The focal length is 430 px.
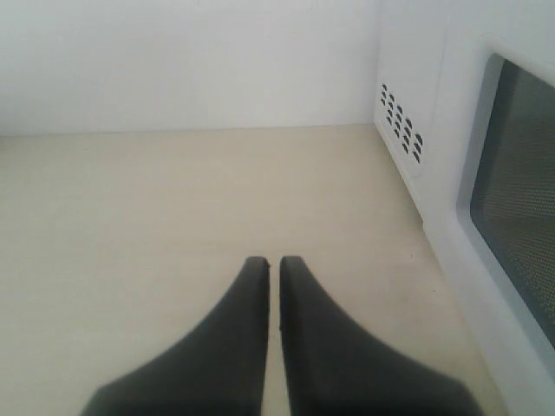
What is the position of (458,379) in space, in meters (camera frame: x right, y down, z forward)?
(0.126, 0.131, 0.297)

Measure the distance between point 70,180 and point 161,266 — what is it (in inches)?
8.61

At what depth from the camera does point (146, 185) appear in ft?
1.73

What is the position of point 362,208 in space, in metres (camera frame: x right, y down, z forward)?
(0.097, 0.022, 0.477)

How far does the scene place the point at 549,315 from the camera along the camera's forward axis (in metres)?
0.23

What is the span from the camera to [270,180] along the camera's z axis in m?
0.53

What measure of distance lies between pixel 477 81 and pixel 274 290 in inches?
8.92

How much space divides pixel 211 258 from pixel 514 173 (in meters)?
0.26

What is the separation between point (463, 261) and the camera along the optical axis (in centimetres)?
31.6

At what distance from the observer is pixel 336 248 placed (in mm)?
419

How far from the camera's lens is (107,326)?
34.0cm

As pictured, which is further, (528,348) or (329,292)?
(329,292)

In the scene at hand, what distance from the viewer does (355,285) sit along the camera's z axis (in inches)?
14.75

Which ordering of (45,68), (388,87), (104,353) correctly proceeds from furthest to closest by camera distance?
(45,68), (388,87), (104,353)

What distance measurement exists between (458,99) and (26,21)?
56.7 cm

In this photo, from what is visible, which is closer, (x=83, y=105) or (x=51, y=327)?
(x=51, y=327)

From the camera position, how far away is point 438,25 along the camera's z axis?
36.8cm

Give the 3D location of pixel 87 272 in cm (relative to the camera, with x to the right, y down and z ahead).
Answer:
(-17.2, 7.7, 39.3)

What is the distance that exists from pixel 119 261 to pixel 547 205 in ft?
1.14

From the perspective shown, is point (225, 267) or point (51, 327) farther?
point (225, 267)

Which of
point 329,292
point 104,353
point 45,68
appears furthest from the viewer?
point 45,68

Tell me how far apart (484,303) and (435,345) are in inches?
2.24

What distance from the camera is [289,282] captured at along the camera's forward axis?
3.77 inches
